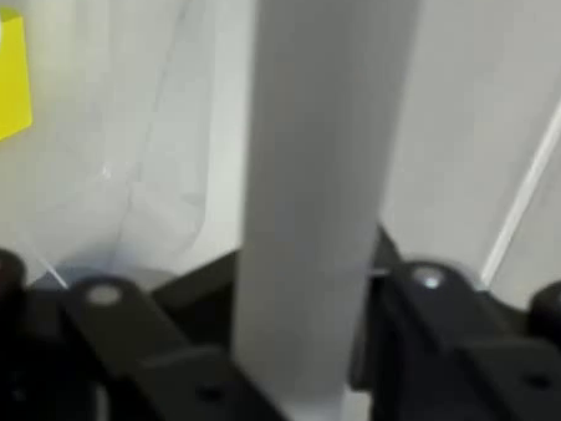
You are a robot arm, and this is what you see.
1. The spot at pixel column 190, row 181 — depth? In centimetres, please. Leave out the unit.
55.1
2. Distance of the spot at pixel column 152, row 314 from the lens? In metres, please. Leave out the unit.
0.116
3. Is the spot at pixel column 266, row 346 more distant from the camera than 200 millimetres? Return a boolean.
False
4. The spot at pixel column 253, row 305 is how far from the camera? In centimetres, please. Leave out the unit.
11.5
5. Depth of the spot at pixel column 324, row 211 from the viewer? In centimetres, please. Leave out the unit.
10.6
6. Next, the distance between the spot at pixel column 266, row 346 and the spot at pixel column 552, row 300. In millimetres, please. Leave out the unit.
42
